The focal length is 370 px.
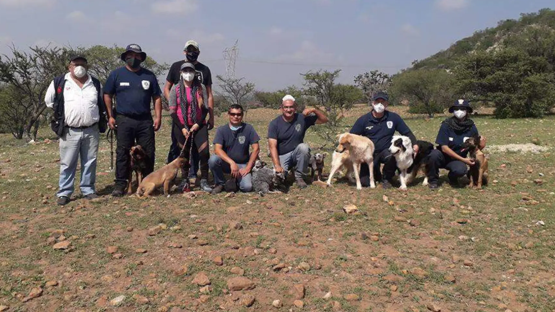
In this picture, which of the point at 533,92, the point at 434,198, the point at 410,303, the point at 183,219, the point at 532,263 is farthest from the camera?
the point at 533,92

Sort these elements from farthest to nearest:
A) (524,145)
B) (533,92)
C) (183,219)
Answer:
(533,92)
(524,145)
(183,219)

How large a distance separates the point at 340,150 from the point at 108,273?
4.14m

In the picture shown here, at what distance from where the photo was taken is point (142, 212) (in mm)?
5419

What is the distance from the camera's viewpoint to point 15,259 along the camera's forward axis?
12.8 feet

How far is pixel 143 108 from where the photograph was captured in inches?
238

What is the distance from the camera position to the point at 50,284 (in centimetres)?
334

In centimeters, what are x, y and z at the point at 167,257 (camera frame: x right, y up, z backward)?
(-118, -108, -394)

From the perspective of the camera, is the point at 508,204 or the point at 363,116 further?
the point at 363,116

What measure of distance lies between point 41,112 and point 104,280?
50.2ft

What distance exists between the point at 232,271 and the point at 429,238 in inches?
96.2

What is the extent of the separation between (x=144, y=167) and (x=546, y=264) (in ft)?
18.6

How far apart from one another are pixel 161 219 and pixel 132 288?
5.79 feet

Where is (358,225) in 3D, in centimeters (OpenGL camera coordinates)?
(107, -91, -487)

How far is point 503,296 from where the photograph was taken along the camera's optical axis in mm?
3202

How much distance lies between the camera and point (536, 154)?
30.2ft

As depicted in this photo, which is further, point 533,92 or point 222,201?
point 533,92

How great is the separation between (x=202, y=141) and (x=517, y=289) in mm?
4857

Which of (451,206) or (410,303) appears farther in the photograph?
(451,206)

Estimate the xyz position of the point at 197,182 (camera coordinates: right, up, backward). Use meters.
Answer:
(-1.54, -0.51, -7.09)

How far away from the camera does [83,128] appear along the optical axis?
19.2 feet

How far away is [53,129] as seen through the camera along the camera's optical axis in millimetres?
5677

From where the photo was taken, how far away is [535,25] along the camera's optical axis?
56.6 m
